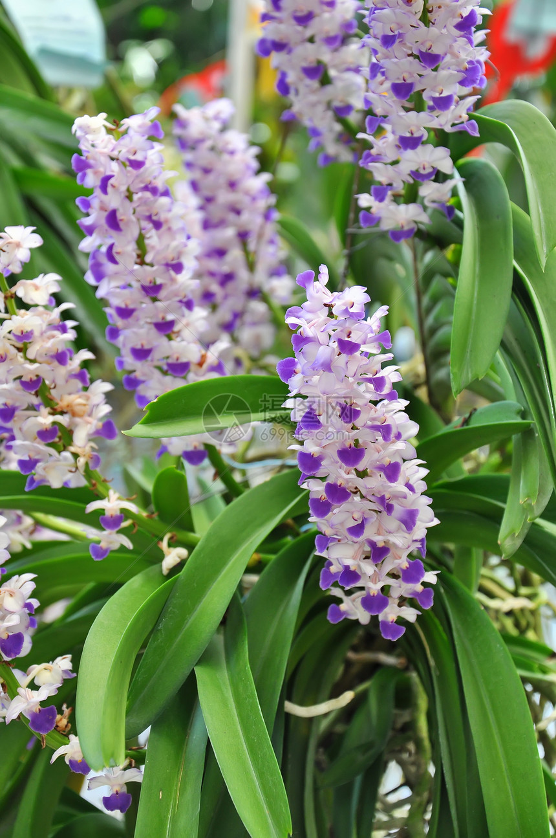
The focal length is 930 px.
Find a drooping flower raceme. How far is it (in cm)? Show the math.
Pixel: (358, 457)
Opposite edges: (320, 266), (391, 638)
Size in the image = sqrt((391 - 320)^2 + (638 - 266)^2) = 379 px
Real size ≈ 17.3 cm
Distance from the camera = focal length * real size / size in the image = 930 * 17.3 / 379 = 42.5 cm
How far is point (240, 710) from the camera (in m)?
0.455
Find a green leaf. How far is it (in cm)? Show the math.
Pixel: (206, 594)
Opposite edges: (128, 735), (291, 471)
Size in the image = sqrt((291 - 128)^2 + (735 - 471)^2) = 310 px
Real size ≈ 16.2 cm
Distance from the camera = focal length * real size / size in the image = 930 * 16.2 / 310 = 48.6 cm
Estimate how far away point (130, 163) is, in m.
0.497
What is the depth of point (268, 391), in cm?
51.1
